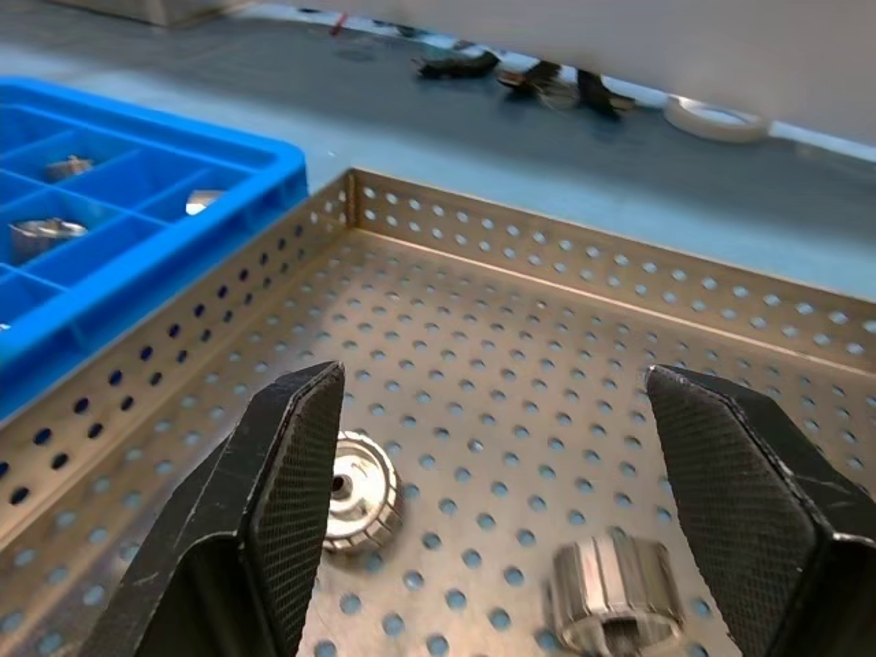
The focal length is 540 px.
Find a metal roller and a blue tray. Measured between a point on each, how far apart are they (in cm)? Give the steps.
Metal roller: pixel (612, 587), depth ~ 14.3 cm
Blue tray: pixel (77, 294), depth ~ 18.3 cm
Offset in the image plane ~ 18.8 cm
Depth offset = 18.3 - 14.3 = 4.0 cm
Distance = sqrt(offset in the image plane**2 + depth offset**2) = sqrt(18.8**2 + 4.0**2) = 19.2 cm
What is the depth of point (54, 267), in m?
0.228
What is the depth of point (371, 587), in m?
0.171
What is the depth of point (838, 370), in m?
0.255
